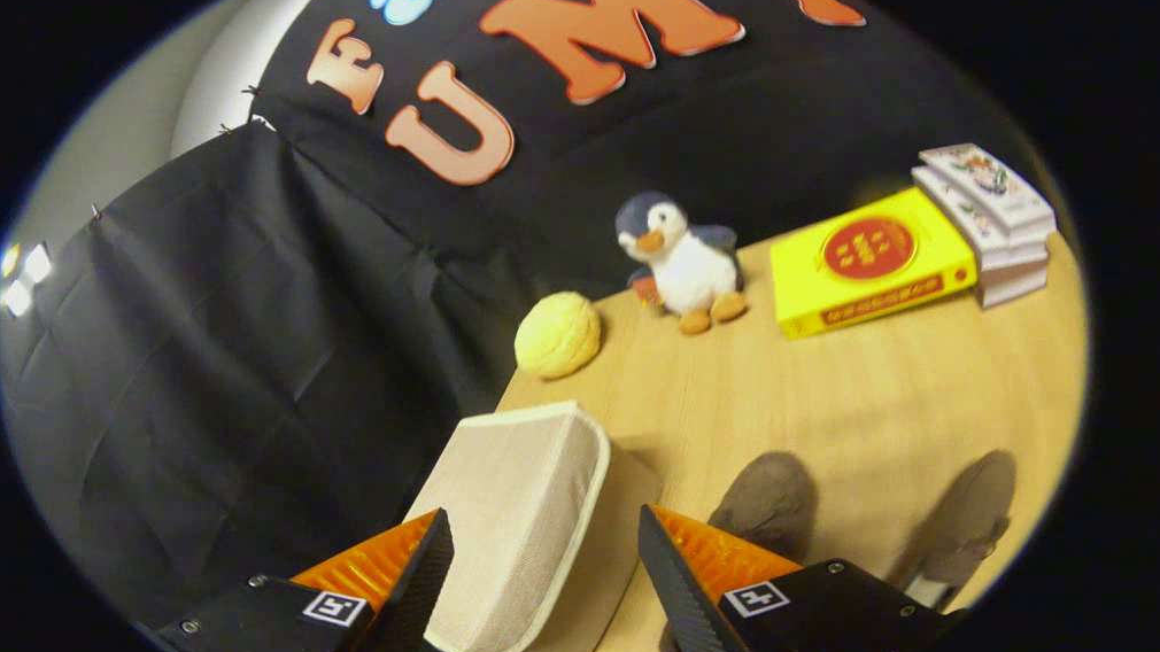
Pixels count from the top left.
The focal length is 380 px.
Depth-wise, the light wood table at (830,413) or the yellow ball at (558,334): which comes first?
The light wood table.
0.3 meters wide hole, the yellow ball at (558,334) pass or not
Yep.
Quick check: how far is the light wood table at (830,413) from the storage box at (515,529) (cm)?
32.9 centimeters.
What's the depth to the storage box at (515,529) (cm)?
25.4 centimeters.
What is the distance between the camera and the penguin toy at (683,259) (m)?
0.487 meters.
